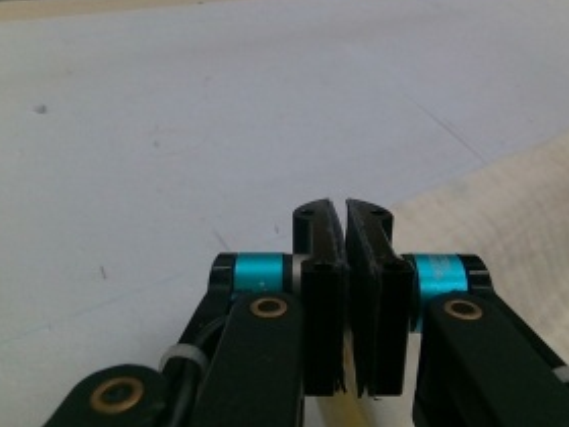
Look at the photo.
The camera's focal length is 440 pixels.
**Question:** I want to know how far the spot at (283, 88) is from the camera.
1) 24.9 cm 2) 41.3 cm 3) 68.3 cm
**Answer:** 1

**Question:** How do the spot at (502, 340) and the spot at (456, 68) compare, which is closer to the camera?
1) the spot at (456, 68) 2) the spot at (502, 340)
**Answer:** 2

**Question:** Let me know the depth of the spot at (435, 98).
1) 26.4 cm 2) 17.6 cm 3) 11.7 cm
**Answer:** 1

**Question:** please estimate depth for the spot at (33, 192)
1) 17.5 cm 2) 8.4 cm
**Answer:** 1

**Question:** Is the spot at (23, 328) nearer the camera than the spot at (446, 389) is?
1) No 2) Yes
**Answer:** 1

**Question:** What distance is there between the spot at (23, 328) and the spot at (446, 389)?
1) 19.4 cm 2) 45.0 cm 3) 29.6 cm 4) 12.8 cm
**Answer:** 4

